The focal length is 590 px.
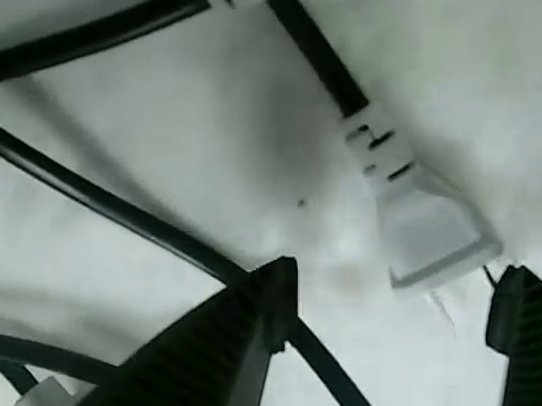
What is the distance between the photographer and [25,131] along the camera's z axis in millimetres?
124

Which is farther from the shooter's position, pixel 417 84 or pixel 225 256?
pixel 225 256

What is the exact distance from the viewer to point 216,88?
0.116 m

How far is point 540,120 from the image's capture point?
0.372 ft

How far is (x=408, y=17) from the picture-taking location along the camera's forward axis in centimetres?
10.7

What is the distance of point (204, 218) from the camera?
0.130m

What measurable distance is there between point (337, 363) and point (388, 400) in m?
0.024

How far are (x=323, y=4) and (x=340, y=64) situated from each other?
0.44 inches

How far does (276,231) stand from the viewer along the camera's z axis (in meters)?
0.130

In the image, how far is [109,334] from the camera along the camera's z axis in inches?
5.75

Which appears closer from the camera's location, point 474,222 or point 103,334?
point 474,222

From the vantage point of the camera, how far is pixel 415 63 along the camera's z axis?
0.110 meters

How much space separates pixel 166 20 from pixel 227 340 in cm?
5.7

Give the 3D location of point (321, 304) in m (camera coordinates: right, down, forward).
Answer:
(0.012, 0.024, 0.138)

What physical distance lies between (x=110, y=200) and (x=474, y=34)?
0.079 metres

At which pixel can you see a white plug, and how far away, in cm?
(425, 226), 11.6 cm

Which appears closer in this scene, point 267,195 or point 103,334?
point 267,195

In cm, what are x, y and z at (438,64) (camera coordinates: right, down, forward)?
(3.2, -2.7, 11.0)
